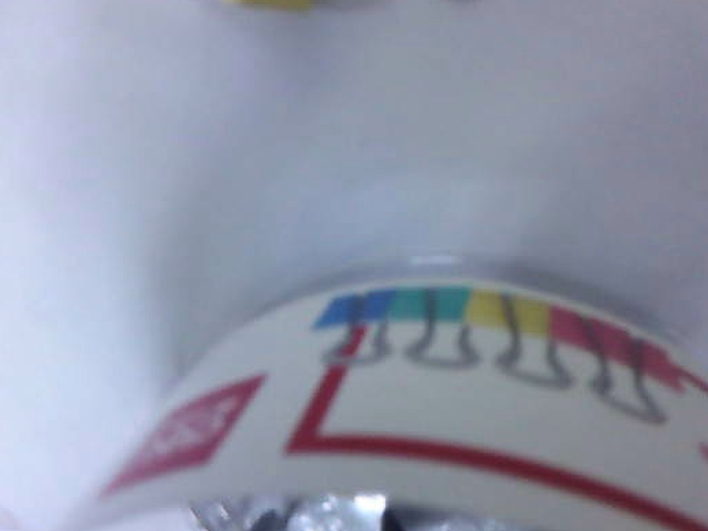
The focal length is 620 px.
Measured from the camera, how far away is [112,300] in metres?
0.097

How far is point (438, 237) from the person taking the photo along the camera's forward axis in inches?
3.19

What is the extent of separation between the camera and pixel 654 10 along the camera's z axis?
0.214ft

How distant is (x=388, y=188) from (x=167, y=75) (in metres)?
0.031

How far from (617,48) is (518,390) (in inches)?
1.53

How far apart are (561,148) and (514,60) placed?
0.46 inches

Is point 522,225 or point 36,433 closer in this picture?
point 522,225

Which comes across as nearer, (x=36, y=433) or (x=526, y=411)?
(x=526, y=411)

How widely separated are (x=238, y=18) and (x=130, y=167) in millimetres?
26

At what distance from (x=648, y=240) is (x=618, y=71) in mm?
21

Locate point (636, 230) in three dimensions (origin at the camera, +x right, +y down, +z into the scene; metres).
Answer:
(0.035, -0.004, 0.075)

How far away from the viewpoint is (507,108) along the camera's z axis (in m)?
0.073

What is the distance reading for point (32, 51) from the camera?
0.276ft

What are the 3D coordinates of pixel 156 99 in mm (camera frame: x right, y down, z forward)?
(-25, -21, 83)

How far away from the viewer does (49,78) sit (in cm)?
8.5

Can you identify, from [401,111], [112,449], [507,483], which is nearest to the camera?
[507,483]

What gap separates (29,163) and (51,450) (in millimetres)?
53

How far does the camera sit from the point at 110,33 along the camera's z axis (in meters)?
0.081

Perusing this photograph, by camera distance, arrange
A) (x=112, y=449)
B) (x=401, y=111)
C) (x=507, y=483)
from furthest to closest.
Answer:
1. (x=112, y=449)
2. (x=401, y=111)
3. (x=507, y=483)

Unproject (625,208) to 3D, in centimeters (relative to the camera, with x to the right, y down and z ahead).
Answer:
(3.3, -0.7, 7.4)

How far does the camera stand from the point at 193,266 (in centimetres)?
9.2

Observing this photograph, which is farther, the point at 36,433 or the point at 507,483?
the point at 36,433

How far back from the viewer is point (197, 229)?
0.089 m
